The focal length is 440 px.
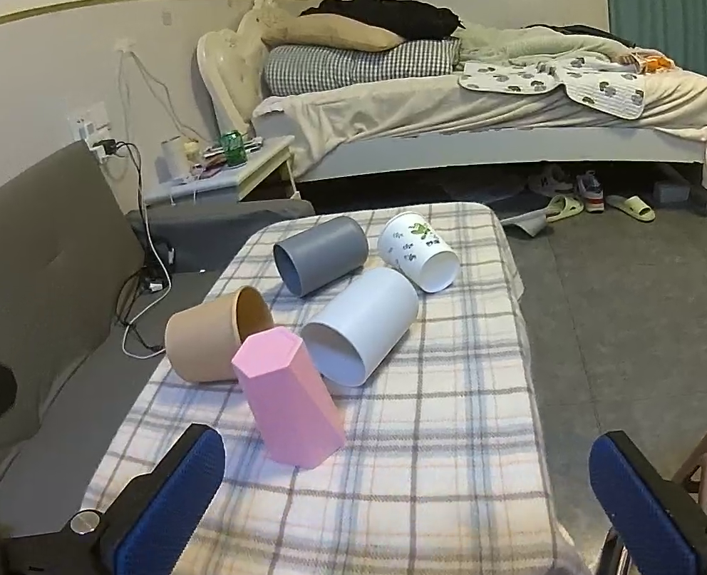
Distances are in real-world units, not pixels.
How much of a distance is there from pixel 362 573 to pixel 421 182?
1926 millimetres

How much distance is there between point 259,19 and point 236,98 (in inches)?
25.02

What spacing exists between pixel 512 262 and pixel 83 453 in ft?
2.553

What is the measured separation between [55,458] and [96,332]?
0.366m

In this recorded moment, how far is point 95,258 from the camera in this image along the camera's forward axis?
3.183ft

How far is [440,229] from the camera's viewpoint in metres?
0.608

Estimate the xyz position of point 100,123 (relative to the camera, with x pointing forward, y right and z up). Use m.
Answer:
(1.113, -0.786, 0.497)

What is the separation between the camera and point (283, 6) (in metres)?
2.320

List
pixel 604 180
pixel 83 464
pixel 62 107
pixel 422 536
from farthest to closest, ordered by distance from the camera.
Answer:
pixel 604 180 > pixel 62 107 > pixel 83 464 > pixel 422 536

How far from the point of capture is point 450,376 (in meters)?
0.368

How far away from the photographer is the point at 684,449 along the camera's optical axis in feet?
2.242

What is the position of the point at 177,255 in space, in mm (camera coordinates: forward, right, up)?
(1142, -485, 91)

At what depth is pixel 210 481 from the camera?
4.08 inches

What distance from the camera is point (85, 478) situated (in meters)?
0.594

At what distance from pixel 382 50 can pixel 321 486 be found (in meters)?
1.758

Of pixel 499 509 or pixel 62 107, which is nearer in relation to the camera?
pixel 499 509

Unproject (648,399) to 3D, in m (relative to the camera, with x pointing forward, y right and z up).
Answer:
(0.820, 0.672, -0.258)

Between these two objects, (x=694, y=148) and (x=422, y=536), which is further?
(x=694, y=148)

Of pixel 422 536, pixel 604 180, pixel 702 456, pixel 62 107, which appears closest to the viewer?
pixel 422 536

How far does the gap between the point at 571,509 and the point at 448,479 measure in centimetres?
58.8

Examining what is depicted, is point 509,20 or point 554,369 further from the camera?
point 509,20

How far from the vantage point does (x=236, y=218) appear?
1054 millimetres

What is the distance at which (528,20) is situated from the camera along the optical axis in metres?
2.398
